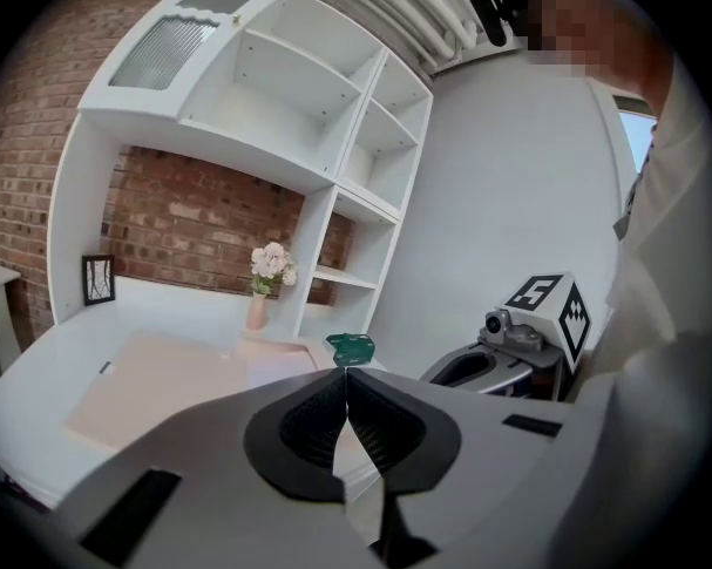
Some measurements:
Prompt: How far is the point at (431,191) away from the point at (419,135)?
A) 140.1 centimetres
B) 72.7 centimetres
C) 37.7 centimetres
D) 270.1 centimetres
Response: C)

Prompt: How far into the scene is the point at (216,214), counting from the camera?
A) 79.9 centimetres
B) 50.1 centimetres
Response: B)

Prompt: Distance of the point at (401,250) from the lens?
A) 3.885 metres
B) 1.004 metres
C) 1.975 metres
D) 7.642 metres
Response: B)

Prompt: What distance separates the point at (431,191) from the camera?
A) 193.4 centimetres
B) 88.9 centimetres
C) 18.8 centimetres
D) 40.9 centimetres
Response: B)

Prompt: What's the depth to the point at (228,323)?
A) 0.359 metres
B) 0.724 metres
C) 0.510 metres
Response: C)

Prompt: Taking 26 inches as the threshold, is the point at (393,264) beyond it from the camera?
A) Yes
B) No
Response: A)

